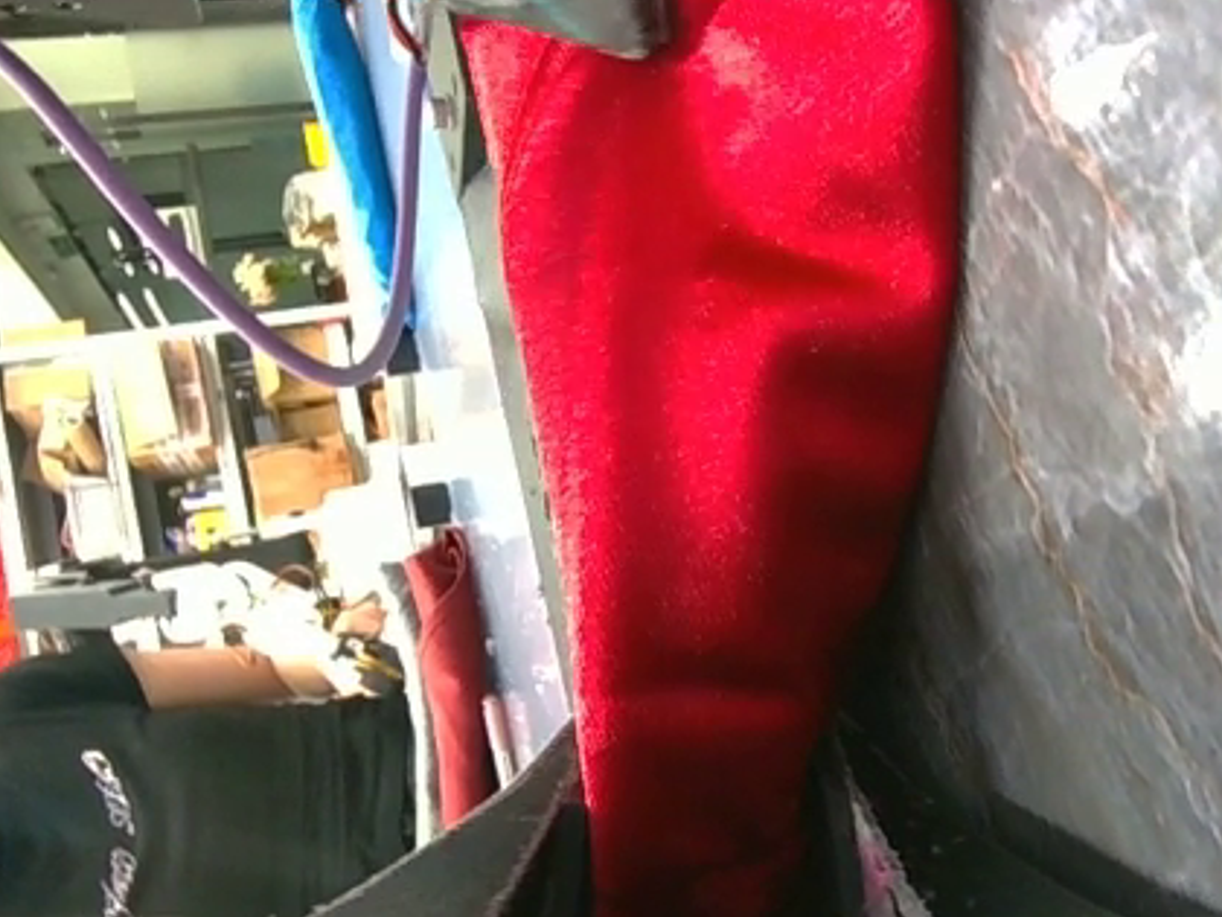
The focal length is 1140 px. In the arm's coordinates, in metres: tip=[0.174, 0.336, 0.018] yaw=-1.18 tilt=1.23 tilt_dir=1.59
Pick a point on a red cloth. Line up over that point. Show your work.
Red cloth: pixel (725, 211)
Going straight down, the gripper lands at: (821, 698)
Gap right in the picture ≈ 0.018 m (measured parallel to the ground, though from here the point appears left of the landing spot)
Gap up in the picture ≈ 0.069 m
Picture right, in the arm's axes = (cos(yaw), sin(yaw)) = (cos(-1.18), sin(-1.18)) = (0.381, -0.925)
Picture up, in the arm's axes = (-sin(yaw), cos(yaw)) = (0.925, 0.381)
Move = gap right * picture right + gap up * picture up = 0.018 * (0.381, -0.925) + 0.069 * (0.925, 0.381) = (0.071, 0.010) m
New position = tip + move = (0.174, 0.336) + (0.071, 0.010) = (0.245, 0.346) m
Length of the move = sqrt(0.071^2 + 0.010^2) = 0.072 m
Lined up before moving (within 0.02 m)? 0.072 >= 0.02, so no
